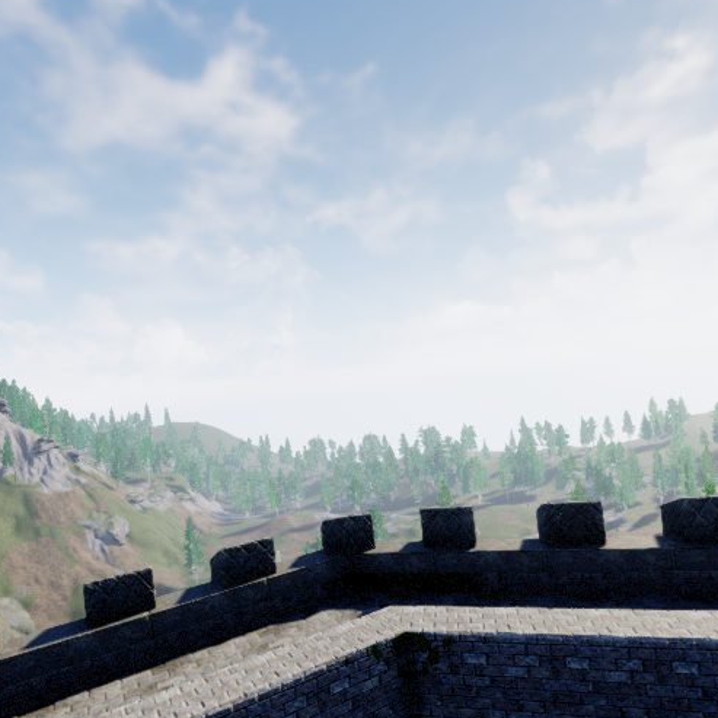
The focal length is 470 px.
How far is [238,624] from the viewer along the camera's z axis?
1030cm

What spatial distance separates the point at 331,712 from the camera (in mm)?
6916

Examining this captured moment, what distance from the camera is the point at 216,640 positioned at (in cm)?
999

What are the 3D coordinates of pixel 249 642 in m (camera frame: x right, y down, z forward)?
(-2.46, 6.40, 9.79)

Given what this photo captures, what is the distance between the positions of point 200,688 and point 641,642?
268 inches

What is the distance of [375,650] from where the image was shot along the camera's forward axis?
24.5 ft

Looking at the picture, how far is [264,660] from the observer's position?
7.22 m

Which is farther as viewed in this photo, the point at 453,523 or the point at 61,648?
the point at 453,523

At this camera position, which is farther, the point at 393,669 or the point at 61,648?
the point at 61,648

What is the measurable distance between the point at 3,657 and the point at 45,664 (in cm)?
74

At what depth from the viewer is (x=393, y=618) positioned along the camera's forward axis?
829 cm

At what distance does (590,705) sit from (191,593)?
27.1 ft

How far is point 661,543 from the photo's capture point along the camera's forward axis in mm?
10770

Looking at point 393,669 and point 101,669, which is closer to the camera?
point 393,669

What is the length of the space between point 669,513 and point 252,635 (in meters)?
10.5

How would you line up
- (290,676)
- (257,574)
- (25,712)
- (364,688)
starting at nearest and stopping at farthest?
(290,676) < (364,688) < (25,712) < (257,574)

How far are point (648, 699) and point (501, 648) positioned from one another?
2197 mm

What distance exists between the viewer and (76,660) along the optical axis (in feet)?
28.0

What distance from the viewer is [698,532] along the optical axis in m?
10.6

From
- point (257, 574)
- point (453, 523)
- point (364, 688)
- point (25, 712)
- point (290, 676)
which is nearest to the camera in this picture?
point (290, 676)

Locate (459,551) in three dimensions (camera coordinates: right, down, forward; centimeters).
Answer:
(253, 494, 1153)

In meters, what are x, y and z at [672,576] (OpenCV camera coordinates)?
(7.06, 4.97, 10.43)

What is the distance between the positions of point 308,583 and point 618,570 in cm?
739
